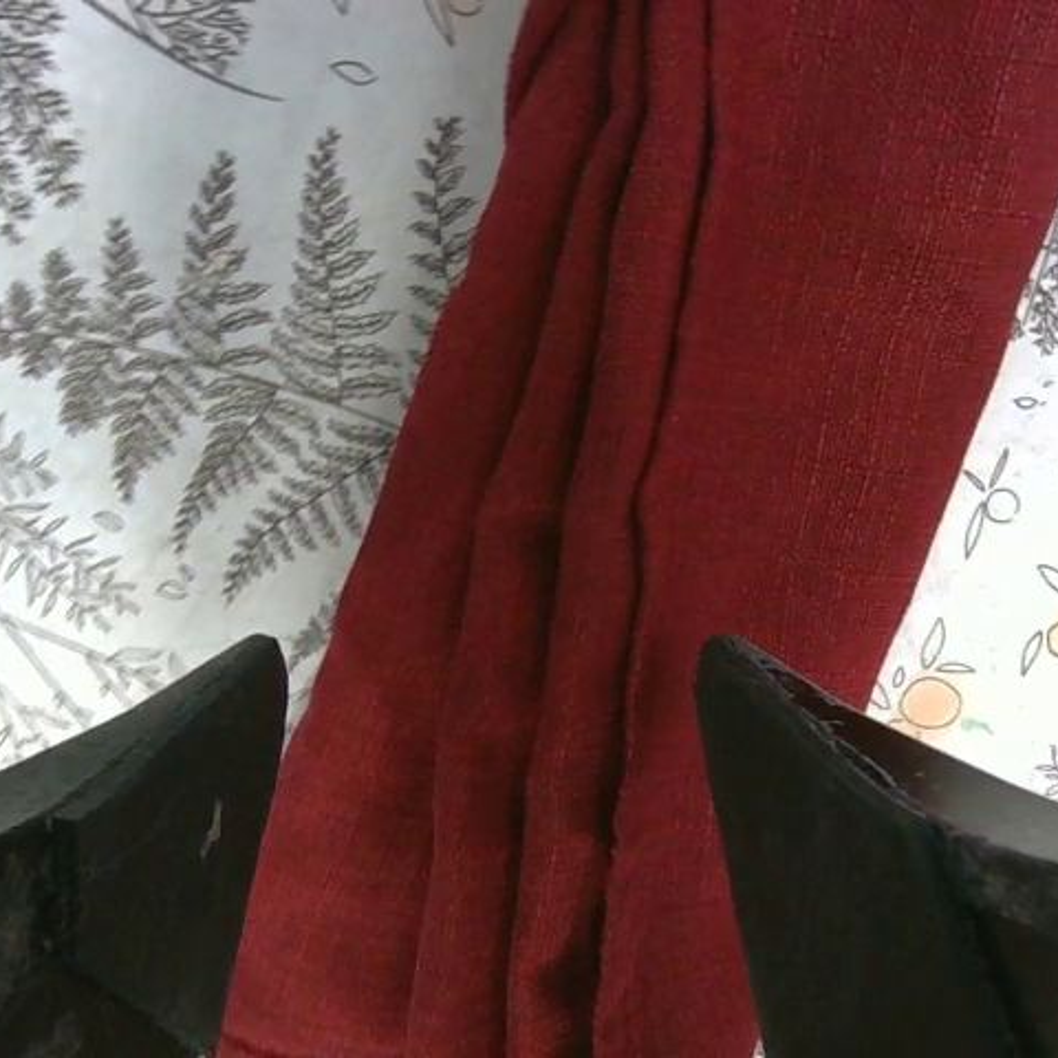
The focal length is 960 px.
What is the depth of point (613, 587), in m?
0.16
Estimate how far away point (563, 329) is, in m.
0.15
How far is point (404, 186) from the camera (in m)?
0.16
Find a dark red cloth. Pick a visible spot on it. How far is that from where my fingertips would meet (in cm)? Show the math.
Where the fingertips would meet: at (488, 657), depth ≈ 14.9 cm
Dark red cloth: at (728, 320), depth ≈ 14.9 cm
Ahead = object depth - fingertip depth = 14.9 - 14.9 = 0.0 cm
Right of the fingertips ≈ 3.8 cm
Down from the fingertips ≈ -5.3 cm
Distance = sqrt(ahead^2 + right^2 + down^2) = sqrt(0.0^2 + 3.8^2 + (-5.3)^2) = 6.5 cm
